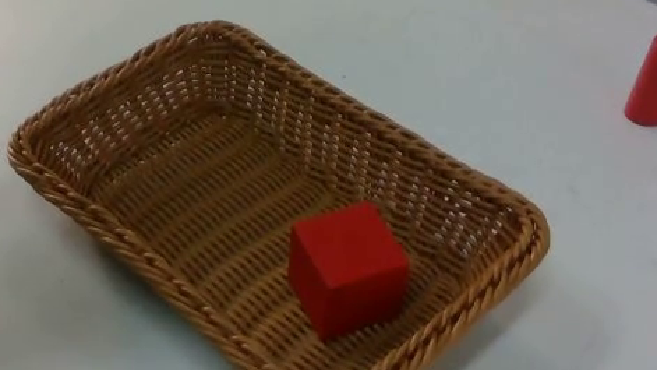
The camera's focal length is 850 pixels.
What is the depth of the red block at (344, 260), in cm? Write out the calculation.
Real span ≈ 6.6 cm
Endpoints: (329, 213), (366, 324)
Span in pixels = √((366 - 329)² + (324 - 213)²) = 117 px
Distance from the camera = focal length · real span / span in pixels = 850 · 6.6 / 117 = 47.9 cm
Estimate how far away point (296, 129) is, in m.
0.57
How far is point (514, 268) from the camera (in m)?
0.44
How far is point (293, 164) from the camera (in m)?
0.58
